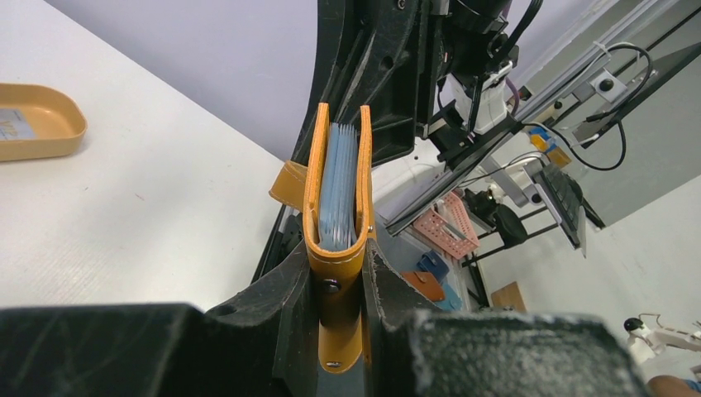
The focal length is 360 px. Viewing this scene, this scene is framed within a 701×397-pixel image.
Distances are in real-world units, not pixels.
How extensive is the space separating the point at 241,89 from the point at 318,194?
0.756 m

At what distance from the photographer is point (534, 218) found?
286.5 cm

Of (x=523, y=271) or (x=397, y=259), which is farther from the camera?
(x=523, y=271)

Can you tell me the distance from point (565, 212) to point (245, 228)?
57.4cm

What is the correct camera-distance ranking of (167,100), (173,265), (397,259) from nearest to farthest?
(173,265) → (167,100) → (397,259)

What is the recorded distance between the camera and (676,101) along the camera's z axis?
2.424 m

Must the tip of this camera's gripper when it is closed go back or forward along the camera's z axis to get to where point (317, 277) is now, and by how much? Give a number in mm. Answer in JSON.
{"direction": "back", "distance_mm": 46}

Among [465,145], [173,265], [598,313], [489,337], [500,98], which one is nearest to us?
[489,337]

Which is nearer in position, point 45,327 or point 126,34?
point 45,327

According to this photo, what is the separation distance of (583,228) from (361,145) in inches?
29.54

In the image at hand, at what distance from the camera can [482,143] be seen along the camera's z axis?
569 millimetres

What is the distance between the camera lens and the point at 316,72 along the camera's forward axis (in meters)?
0.224

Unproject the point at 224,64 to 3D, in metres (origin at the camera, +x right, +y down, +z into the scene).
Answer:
(-0.278, -0.292, 0.755)

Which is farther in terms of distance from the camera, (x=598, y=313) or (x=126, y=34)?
(x=598, y=313)

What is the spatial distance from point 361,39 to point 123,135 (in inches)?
21.41

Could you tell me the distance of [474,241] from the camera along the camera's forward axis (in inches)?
43.91

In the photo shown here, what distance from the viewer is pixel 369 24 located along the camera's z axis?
0.219 meters

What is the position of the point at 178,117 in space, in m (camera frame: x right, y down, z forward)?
(-0.352, -0.171, 0.710)

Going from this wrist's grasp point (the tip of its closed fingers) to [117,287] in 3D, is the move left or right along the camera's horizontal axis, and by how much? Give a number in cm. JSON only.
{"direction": "left", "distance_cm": 29.4}

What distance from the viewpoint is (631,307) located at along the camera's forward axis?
6.837 feet

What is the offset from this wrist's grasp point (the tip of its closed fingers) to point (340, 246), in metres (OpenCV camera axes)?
(0.000, -0.004, -0.049)

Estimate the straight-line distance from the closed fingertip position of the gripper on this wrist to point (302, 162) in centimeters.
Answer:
8.3

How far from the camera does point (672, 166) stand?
224.8cm

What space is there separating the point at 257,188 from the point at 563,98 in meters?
0.651

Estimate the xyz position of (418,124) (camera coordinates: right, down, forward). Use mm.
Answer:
(44, -54, 248)

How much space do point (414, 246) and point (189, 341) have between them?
3.279ft

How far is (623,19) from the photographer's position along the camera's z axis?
0.644 metres
